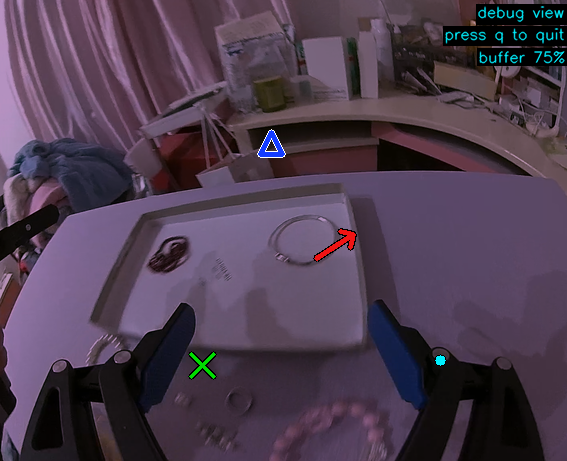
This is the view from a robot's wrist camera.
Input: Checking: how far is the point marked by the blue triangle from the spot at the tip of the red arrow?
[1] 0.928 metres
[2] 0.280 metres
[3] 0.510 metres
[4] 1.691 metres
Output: [3] 0.510 metres
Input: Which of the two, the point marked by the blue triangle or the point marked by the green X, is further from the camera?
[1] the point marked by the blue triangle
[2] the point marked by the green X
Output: [1] the point marked by the blue triangle
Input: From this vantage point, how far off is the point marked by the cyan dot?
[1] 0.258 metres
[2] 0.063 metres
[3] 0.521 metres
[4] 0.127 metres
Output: [2] 0.063 metres
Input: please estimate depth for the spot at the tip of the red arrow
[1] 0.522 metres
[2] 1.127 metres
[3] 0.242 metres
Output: [3] 0.242 metres
